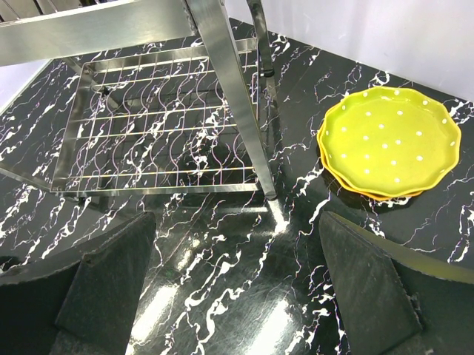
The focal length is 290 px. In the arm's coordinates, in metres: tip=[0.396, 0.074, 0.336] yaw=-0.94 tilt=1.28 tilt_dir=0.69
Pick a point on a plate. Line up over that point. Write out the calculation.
Plate: at (390, 140)
Where the gripper would land: (278, 274)
Error right in the picture ≈ 0.188 m
Error up in the picture ≈ 0.193 m
Picture right, in the arm's axes = (cos(yaw), sin(yaw)) = (cos(-0.94), sin(-0.94)) = (0.590, -0.808)
Picture up, in the arm's axes = (-sin(yaw), cos(yaw)) = (0.808, 0.590)
Move = error right · picture right + error up · picture up = 0.188 · (0.590, -0.808) + 0.193 · (0.808, 0.590) = (0.267, -0.038) m
New position = tip + move = (0.396, 0.074) + (0.267, -0.038) = (0.663, 0.036) m
Distance to move = √(0.267² + (-0.038)²) = 0.270 m
Lined up to begin with (within 0.02 m)? 0.270 ≥ 0.02, so no
